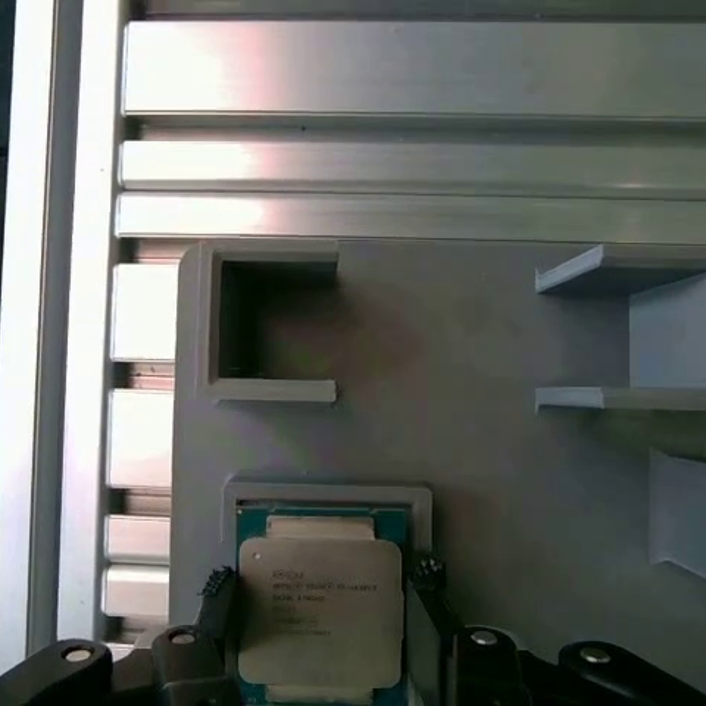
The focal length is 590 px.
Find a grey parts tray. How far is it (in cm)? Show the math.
Pixel: (436, 337)
Edges: (173, 461), (647, 474)
Size in pixels = √((647 - 173)² + (474 - 461)²) = 474 px
True size ≈ 14.0 cm
Depth = focal length × true size / size in pixels = 590 × 14.0 / 474 = 17.4 cm
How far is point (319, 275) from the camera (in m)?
0.16
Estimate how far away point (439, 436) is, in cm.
17.2
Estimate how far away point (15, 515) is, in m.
0.18
